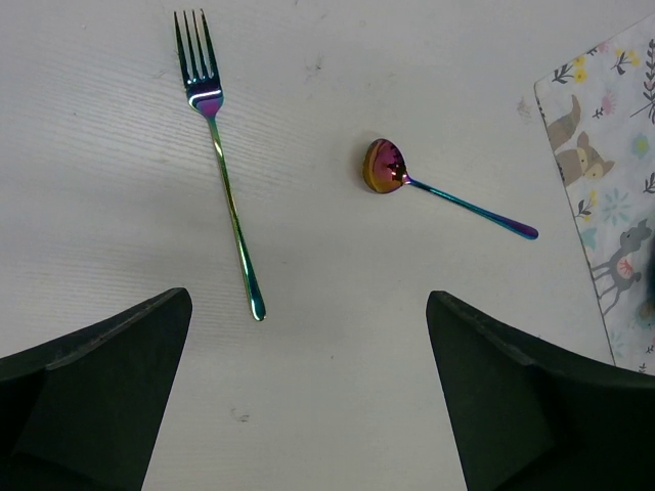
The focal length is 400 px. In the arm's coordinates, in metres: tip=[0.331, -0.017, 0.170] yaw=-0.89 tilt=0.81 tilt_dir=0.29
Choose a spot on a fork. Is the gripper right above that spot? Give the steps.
Fork: at (203, 87)
Going straight down, the gripper lands at: (239, 245)
Error right in the picture ≈ -0.023 m
Error up in the picture ≈ 0.107 m
Picture right, in the arm's axes = (cos(yaw), sin(yaw)) = (cos(-0.89), sin(-0.89)) = (0.629, -0.777)
Picture up, in the arm's axes = (-sin(yaw), cos(yaw)) = (0.777, 0.629)
Move = error right × picture right + error up × picture up = -0.023 × (0.629, -0.777) + 0.107 × (0.777, 0.629) = (0.069, 0.085) m
Goal = tip + move = (0.331, -0.017) + (0.069, 0.085) = (0.400, 0.068) m
Distance to move = √(0.069² + 0.085²) = 0.109 m
Lined up (within 0.02 m)? 0.109 ≥ 0.02, so no
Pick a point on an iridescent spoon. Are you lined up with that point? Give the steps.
Iridescent spoon: at (385, 174)
Going straight down, the gripper lands at: (239, 245)
Error right in the picture ≈ 0.102 m
Error up in the picture ≈ 0.051 m
Picture right, in the arm's axes = (cos(yaw), sin(yaw)) = (cos(-0.89), sin(-0.89)) = (0.629, -0.777)
Picture up, in the arm's axes = (-sin(yaw), cos(yaw)) = (0.777, 0.629)
Move = error right × picture right + error up × picture up = 0.102 × (0.629, -0.777) + 0.051 × (0.777, 0.629) = (0.104, -0.047) m
Goal = tip + move = (0.331, -0.017) + (0.104, -0.047) = (0.435, -0.064) m
Distance to move = √(0.104² + (-0.047)²) = 0.114 m
Lined up (within 0.02 m)? 0.114 ≥ 0.02, so no
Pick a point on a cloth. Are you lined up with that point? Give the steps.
Cloth: at (597, 101)
Going straight down, the gripper lands at: (239, 245)
Error right in the picture ≈ 0.337 m
Error up in the picture ≈ 0.124 m
Picture right, in the arm's axes = (cos(yaw), sin(yaw)) = (cos(-0.89), sin(-0.89)) = (0.629, -0.777)
Picture up, in the arm's axes = (-sin(yaw), cos(yaw)) = (0.777, 0.629)
Move = error right × picture right + error up × picture up = 0.337 × (0.629, -0.777) + 0.124 × (0.777, 0.629) = (0.308, -0.184) m
Goal = tip + move = (0.331, -0.017) + (0.308, -0.184) = (0.639, -0.201) m
Distance to move = √(0.308² + (-0.184)²) = 0.359 m
Lined up (within 0.02 m)? 0.359 ≥ 0.02, so no
